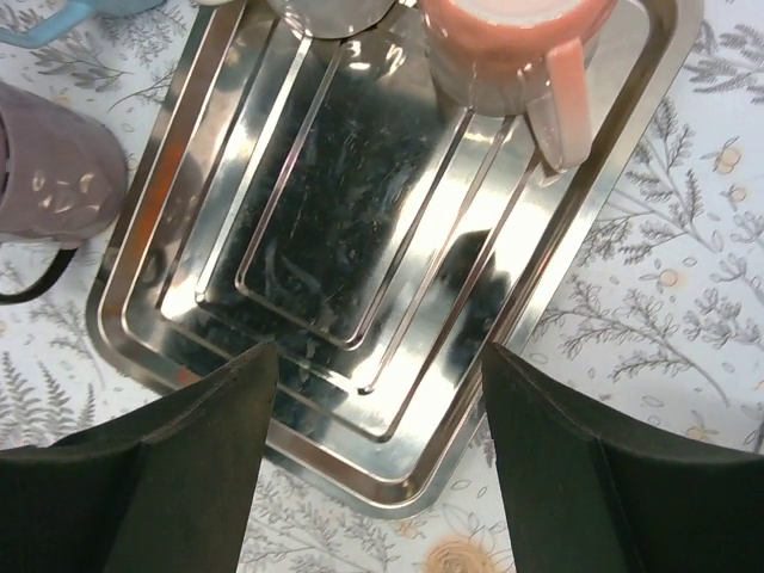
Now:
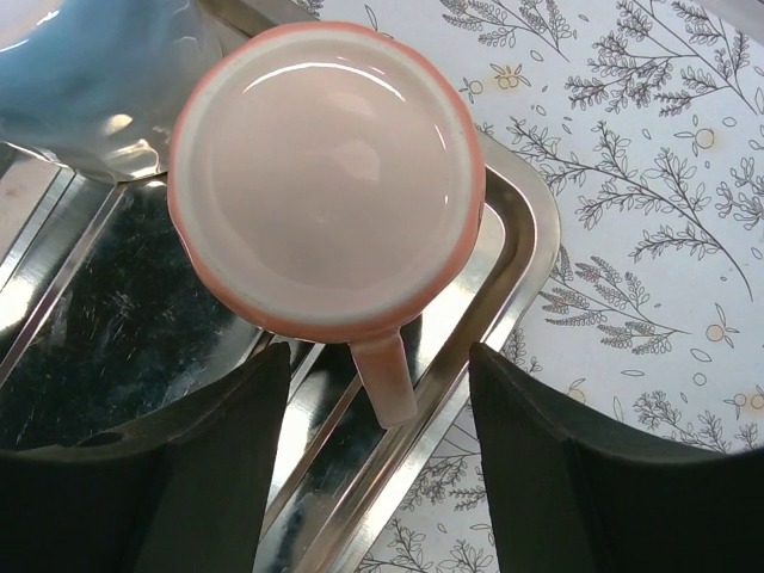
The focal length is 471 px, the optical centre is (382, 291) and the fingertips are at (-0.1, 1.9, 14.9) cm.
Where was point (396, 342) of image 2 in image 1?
[578, 49]
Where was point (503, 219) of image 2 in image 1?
[646, 9]
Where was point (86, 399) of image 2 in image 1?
[333, 200]
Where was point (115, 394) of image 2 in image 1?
[352, 194]
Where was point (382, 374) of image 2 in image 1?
[570, 84]
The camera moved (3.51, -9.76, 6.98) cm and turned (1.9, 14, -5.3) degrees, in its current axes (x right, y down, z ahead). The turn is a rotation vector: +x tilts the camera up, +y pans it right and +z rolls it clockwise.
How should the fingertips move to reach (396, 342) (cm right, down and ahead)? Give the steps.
Match in image 1: (578, 49)
Lens distortion: small
Corrected for the turn = (578, 49) rotated by (-1.9, -14, 5.3) degrees = (470, 97)
Shift in y = 97 - 342 = -245 px
Pixels from centre = 97 - 291 = -194 px
Depth = (focal length * move down - pixels from centre * move ahead) / shift = (471 * (-9.76) - (-194) * 6.98) / (-245) = (-4596.96 - (-1354.12)) / (-245) = -3242.84 / (-245) = 13.2 cm
Right of the camera = (x - centre x) * depth / focal length = (396 - 382) * 13.2 / 471 = 0.4 cm
Down from the camera = (y - centre y) * depth / focal length = (342 - 291) * 13.2 / 471 = 1.4 cm
Offset = (right, down, depth) - fingertips = (0.4, 1.4, 13.2) - (-0.1, 1.9, 14.9) = (0.5, -0.5, -1.7) cm
Is that point where the fingertips would close? maybe
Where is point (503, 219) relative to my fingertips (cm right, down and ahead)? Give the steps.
Match in image 1: (646, 9)
Lens distortion: small
Corrected for the turn = (646, 9) rotated by (-1.9, -14, 5.3) degrees = (528, 74)
Shift in y = 74 - 219 = -145 px
Pixels from centre = 74 - 291 = -217 px
Depth = (focal length * move down - pixels from centre * move ahead) / shift = (471 * (-9.76) - (-217) * 6.98) / (-145) = (-4596.96 - (-1514.66)) / (-145) = -3082.3 / (-145) = 21.3 cm
Right of the camera = (x - centre x) * depth / focal length = (503 - 382) * 21.3 / 471 = 5.5 cm
Down from the camera = (y - centre y) * depth / focal length = (219 - 291) * 21.3 / 471 = -3.3 cm
Offset = (right, down, depth) - fingertips = (5.5, -3.3, 21.3) - (-0.1, 1.9, 14.9) = (5.6, -5.2, 6.4) cm
Is that point where the fingertips would close? no
